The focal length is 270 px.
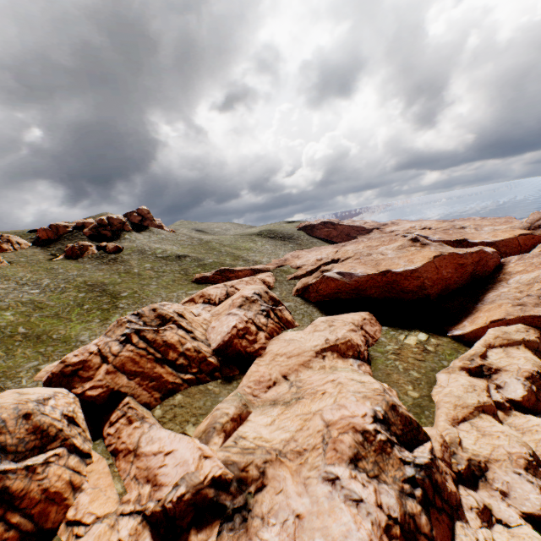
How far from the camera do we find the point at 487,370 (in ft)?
101

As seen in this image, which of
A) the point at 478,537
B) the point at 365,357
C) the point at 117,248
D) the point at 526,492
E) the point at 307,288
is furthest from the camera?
the point at 117,248

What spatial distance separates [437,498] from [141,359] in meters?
28.1

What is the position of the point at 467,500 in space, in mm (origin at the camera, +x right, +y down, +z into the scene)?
(14293, 16690, 19672)

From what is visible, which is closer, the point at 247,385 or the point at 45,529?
the point at 45,529

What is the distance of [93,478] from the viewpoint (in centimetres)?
2095

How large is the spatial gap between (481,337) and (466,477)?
23.4m

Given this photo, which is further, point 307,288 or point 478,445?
point 307,288

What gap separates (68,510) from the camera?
18875 millimetres

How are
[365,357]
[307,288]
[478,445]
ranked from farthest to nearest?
[307,288], [365,357], [478,445]

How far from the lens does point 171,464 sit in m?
20.9

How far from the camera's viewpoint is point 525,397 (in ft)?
90.6

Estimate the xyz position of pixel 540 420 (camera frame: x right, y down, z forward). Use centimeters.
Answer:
(2546, 1414, 2550)

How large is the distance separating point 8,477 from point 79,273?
47.5m

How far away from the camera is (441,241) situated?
69.0 m

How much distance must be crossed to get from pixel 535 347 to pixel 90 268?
253 ft

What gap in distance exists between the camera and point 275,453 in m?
21.0

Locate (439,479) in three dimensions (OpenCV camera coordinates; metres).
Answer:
(11.55, 14.26, 18.44)

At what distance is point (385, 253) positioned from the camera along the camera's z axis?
6022cm

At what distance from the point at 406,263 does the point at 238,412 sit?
40499mm

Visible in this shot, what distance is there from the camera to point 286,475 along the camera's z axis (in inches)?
771

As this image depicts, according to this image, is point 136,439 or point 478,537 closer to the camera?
point 478,537

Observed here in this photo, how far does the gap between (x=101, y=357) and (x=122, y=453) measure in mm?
10224
